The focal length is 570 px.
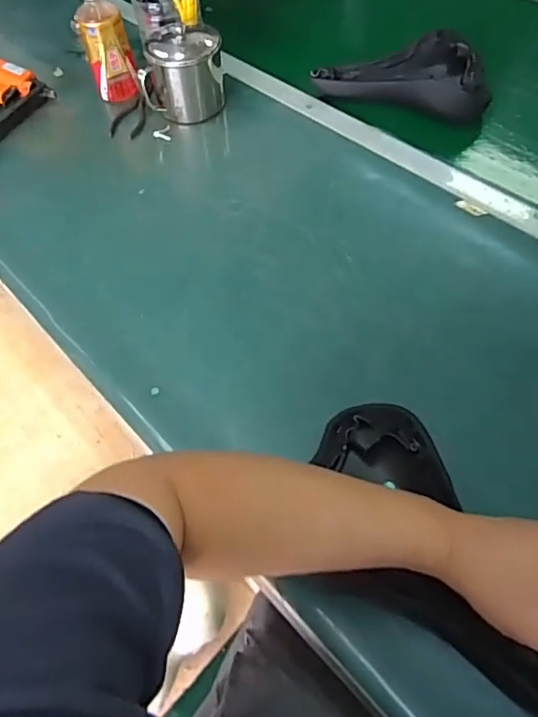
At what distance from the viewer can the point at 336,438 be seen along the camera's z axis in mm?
553

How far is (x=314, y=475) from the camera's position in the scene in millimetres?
430

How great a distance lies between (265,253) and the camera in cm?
69.8

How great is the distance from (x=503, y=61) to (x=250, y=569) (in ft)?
3.864

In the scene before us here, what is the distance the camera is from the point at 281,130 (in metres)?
0.890

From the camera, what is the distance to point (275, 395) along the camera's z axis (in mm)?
613

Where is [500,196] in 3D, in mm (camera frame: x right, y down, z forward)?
(304, -219, 747)

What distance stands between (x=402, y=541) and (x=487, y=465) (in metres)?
0.179

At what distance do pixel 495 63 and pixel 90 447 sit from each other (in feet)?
3.649

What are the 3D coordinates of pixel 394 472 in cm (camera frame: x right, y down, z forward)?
(10.6, 9.1, 53.1)

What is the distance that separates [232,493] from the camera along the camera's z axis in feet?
1.354

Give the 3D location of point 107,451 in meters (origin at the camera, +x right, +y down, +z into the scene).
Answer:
(-0.249, 0.133, 0.895)

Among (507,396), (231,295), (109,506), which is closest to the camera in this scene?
(109,506)

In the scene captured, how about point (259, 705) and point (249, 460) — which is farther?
point (259, 705)

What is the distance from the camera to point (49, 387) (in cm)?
95.2

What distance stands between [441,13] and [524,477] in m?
1.065

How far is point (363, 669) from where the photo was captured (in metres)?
0.514

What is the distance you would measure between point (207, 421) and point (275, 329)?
0.126m

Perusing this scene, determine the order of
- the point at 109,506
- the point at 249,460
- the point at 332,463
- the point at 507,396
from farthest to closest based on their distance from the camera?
the point at 507,396 > the point at 332,463 > the point at 249,460 > the point at 109,506

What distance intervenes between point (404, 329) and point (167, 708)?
1.649 ft

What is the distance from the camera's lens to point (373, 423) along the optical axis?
1.761ft

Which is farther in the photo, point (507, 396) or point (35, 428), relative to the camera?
point (35, 428)

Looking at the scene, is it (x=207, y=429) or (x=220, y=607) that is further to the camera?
(x=220, y=607)
